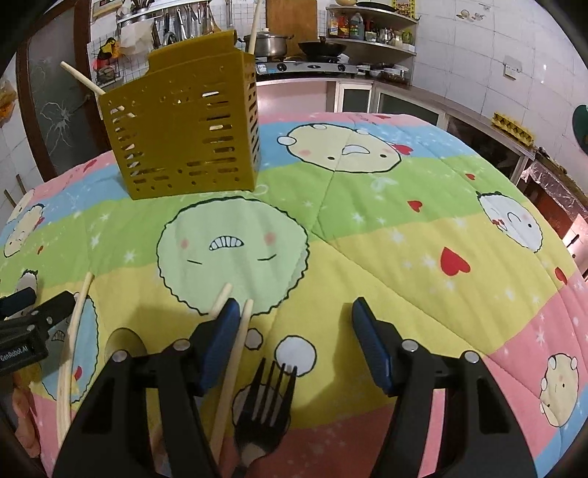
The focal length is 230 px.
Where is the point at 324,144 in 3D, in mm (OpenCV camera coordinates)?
(36, -120, 261)

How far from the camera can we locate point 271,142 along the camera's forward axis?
0.270m

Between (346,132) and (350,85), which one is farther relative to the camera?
(350,85)

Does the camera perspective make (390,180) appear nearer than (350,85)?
Yes

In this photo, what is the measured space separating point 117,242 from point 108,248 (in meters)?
0.010

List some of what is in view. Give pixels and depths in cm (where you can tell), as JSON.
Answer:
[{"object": "yellow slotted holder", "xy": [183, 135], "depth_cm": 16.7}, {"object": "pot", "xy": [270, 44]}, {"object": "spoon bowl", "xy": [125, 338], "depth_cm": 9.9}, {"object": "long curved chopstick", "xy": [71, 352]}, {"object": "cartoon quilt", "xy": [422, 257], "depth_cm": 14.1}, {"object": "dark fork", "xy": [263, 431], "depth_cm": 7.8}]

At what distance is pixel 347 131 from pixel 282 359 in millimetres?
300

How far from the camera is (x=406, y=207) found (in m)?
0.177

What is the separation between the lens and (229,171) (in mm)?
197

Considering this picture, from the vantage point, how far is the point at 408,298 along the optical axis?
4.86 inches

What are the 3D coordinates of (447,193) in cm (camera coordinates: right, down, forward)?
(15.6, -4.9, 19.1)

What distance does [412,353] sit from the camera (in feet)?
0.226

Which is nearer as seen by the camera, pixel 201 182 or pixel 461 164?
pixel 201 182

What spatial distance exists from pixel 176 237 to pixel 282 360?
12.1 cm

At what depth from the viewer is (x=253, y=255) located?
15.1 centimetres

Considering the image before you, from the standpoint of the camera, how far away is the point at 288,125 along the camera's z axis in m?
0.301

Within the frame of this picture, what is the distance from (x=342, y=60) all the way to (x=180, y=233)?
175.4 cm

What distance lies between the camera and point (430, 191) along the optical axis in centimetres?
19.3
